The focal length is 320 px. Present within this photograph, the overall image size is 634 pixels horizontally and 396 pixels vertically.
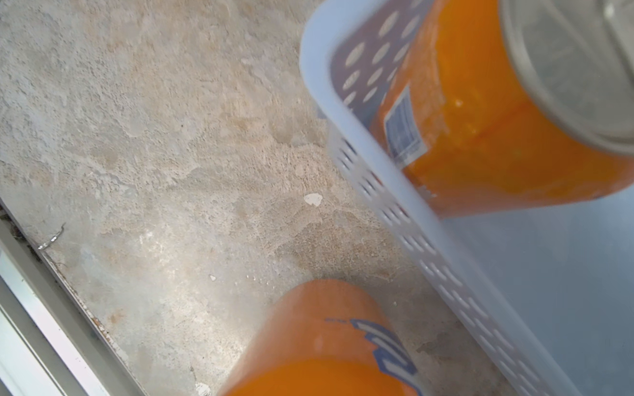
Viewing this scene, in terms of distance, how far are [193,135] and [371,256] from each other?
114mm

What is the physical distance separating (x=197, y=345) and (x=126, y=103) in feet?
0.421

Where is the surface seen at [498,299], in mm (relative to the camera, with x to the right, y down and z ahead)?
(52, 27, 90)

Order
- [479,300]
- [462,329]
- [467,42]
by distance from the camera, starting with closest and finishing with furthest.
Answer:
1. [467,42]
2. [479,300]
3. [462,329]

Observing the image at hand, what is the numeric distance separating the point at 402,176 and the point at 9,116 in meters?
0.213

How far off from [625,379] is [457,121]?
19.4 centimetres

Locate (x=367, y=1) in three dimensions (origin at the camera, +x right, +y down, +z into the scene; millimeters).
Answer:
(15, -52, 98)

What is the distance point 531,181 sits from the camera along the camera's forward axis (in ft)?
0.244

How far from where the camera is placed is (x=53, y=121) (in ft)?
0.599

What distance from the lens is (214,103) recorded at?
0.602 feet

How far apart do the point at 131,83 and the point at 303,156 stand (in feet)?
0.331

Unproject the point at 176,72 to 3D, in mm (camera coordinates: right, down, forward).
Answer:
(-77, -63, 185)

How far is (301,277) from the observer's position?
0.172 m

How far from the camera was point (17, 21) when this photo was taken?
18.9 centimetres

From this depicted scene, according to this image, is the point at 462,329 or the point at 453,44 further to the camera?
the point at 462,329

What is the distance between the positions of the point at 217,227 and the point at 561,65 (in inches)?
6.13

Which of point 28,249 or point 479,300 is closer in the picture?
point 479,300

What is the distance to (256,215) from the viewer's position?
17.6 centimetres

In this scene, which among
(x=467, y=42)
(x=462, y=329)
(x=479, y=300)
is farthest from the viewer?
(x=462, y=329)

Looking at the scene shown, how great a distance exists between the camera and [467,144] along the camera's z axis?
7.6cm

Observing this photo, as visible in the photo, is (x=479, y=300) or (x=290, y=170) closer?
(x=479, y=300)

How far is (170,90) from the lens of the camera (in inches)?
7.26

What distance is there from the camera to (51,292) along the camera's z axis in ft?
0.566
